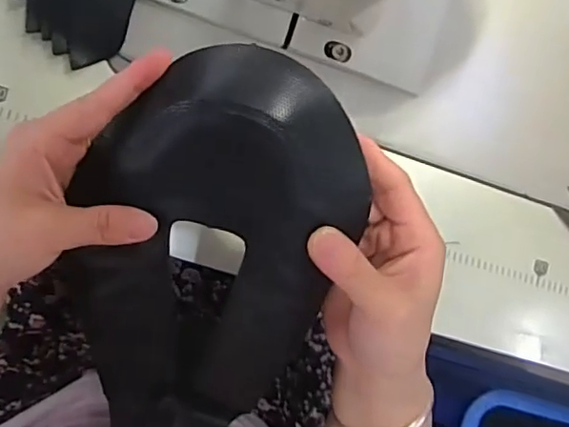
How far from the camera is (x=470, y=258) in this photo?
438 millimetres

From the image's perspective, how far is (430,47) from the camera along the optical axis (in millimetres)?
406

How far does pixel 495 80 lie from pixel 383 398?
0.237 meters

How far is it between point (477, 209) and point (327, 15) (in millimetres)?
179

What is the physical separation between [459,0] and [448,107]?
0.072 meters

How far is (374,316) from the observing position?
0.287 meters

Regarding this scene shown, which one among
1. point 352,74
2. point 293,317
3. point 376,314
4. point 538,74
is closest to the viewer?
point 376,314

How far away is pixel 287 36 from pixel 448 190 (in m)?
0.161

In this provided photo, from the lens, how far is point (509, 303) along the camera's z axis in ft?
1.468

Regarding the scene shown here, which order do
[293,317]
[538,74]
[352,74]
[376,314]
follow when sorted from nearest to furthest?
[376,314], [293,317], [352,74], [538,74]

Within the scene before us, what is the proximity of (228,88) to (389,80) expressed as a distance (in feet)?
0.527

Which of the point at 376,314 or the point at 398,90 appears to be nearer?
the point at 376,314

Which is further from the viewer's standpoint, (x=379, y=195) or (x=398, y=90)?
(x=398, y=90)

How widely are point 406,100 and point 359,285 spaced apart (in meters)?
0.173

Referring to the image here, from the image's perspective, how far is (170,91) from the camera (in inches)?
10.72

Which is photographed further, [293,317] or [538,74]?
[538,74]

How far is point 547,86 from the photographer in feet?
1.440

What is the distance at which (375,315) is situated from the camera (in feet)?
0.939

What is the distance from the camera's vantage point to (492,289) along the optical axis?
448 millimetres

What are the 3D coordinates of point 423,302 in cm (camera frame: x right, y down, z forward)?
(6.9, 4.5, 30.1)

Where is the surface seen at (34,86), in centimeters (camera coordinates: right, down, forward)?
(-15.5, -7.9, 33.9)

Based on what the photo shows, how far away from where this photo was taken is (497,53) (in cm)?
42.2

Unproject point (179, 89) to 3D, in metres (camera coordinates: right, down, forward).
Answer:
(-0.051, -0.060, 0.272)
